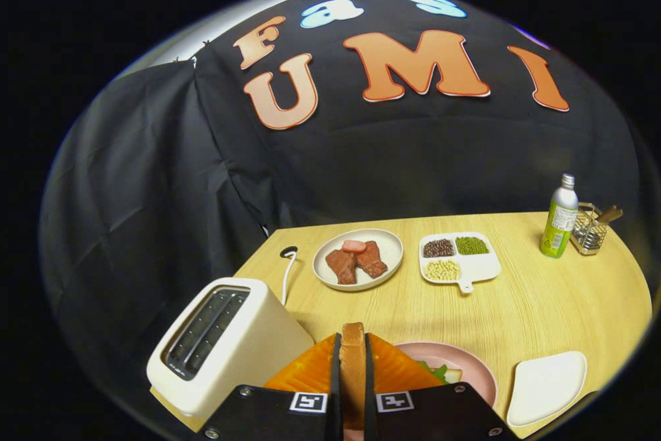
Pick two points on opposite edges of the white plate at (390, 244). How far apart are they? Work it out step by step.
Real span ≈ 19.2 cm
Edges: (313, 259), (401, 259)
Span in pixels = 401 - 313 = 88 px
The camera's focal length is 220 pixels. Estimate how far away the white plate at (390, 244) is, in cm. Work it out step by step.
Depth = focal length * real span / span in pixels = 220 * 19.2 / 88 = 48.0 cm
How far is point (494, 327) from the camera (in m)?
0.250
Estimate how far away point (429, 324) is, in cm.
29.5
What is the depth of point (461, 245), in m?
0.415
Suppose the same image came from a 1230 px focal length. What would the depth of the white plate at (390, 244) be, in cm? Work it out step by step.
Depth = focal length * real span / span in pixels = 1230 * 19.2 / 88 = 268.4 cm
